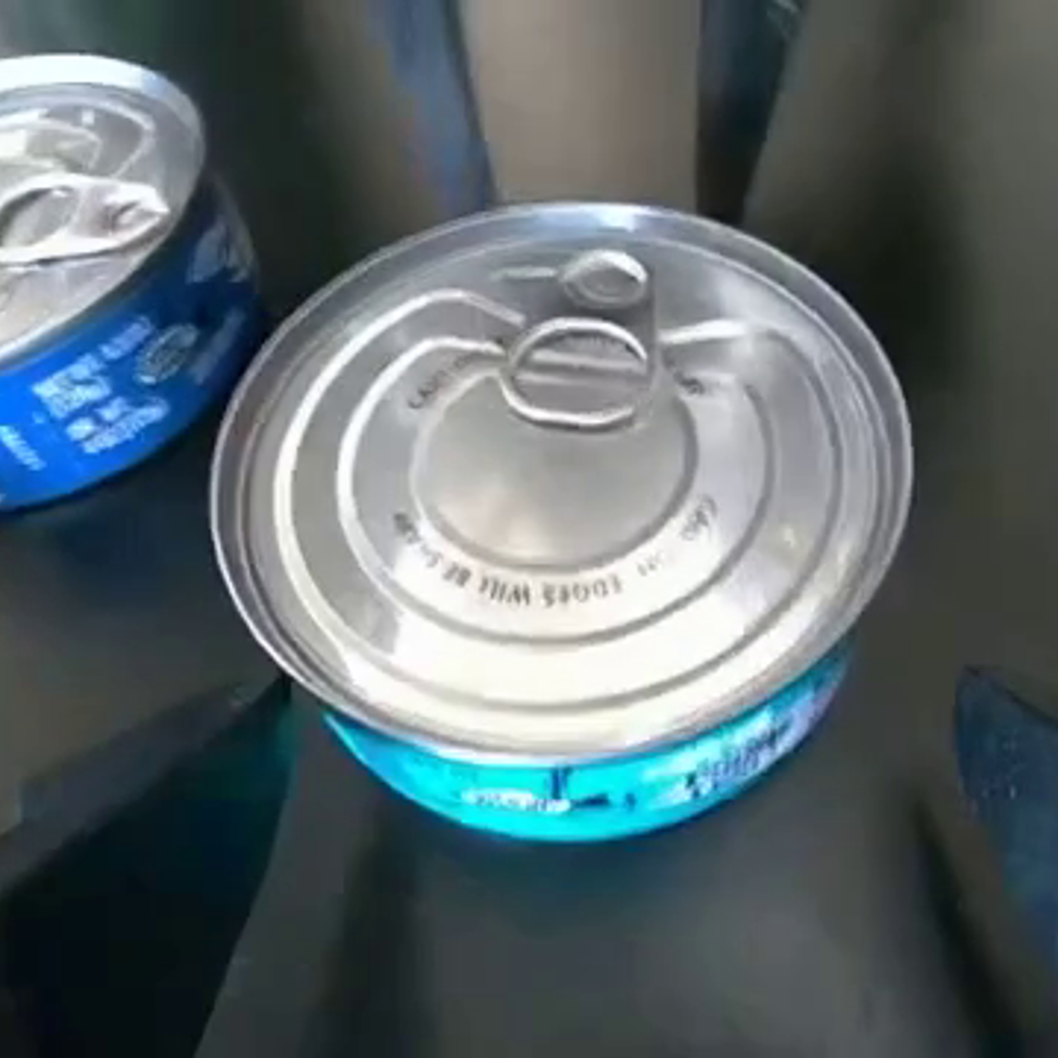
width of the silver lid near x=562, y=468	75 millimeters.
